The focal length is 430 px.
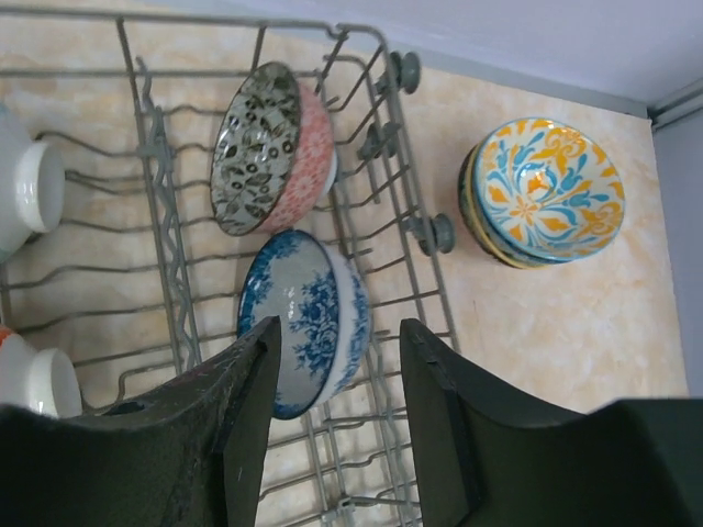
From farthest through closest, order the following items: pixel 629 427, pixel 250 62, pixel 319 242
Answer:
pixel 250 62, pixel 319 242, pixel 629 427

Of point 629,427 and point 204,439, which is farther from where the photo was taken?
point 204,439

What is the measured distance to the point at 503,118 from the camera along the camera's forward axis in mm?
448

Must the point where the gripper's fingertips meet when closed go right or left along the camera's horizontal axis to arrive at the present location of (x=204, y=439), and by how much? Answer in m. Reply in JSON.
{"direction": "left", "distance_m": 0.020}

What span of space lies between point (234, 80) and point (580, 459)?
378mm

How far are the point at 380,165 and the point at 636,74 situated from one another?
0.36 m

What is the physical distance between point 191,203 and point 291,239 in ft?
0.32

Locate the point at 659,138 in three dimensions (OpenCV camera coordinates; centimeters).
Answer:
(39.4, -16.4, 54.4)

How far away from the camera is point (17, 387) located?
19.9cm

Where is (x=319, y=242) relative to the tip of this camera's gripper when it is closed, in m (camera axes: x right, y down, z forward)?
(-0.015, -0.035, 0.101)

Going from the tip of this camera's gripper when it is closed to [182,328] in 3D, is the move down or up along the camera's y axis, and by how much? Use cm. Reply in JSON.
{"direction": "down", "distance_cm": 2.4}

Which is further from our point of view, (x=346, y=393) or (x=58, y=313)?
(x=346, y=393)

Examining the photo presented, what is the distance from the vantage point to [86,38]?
32.4cm

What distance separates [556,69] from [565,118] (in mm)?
61

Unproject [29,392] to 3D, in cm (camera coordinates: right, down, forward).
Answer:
(-15.4, 6.0, 20.3)

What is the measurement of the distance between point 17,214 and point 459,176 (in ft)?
0.95

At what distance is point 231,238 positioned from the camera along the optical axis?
1.093 feet

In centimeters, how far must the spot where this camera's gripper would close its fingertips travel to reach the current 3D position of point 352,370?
10.6

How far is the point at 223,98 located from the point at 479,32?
0.27 m

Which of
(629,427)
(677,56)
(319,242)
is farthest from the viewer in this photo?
(677,56)

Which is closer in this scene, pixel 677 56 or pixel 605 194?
pixel 605 194

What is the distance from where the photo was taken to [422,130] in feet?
1.35

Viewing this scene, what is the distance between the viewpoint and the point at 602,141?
1.609 feet

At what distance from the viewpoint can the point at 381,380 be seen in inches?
13.94

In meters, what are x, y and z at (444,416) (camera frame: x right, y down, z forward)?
(0.018, 0.029, 0.084)

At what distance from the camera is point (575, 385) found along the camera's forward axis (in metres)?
0.42

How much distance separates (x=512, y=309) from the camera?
41.1 centimetres
